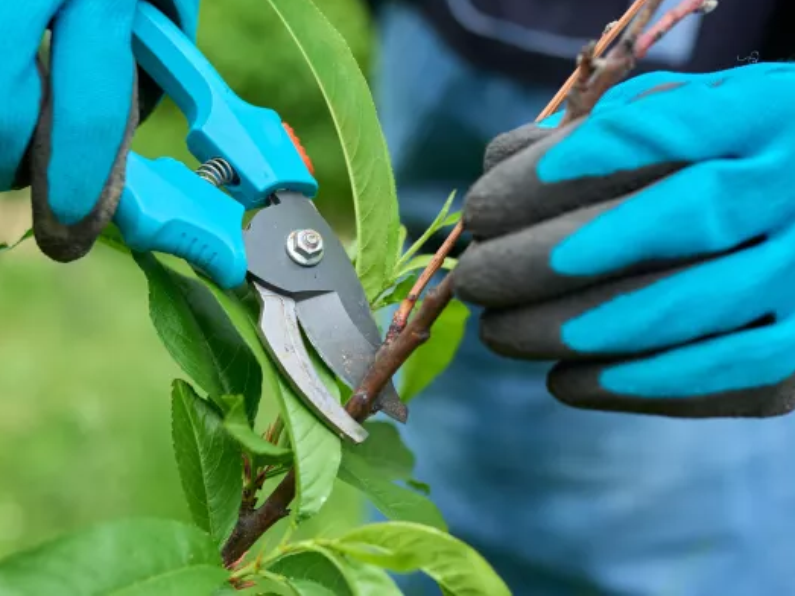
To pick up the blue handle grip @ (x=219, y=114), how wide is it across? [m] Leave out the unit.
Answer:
0.02
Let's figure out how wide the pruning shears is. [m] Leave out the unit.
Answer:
0.06
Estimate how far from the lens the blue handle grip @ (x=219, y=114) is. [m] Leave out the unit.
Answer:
0.51
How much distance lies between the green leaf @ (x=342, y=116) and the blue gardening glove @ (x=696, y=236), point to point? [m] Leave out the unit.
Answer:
0.12
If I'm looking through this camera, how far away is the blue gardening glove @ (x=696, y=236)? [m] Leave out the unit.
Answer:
0.48
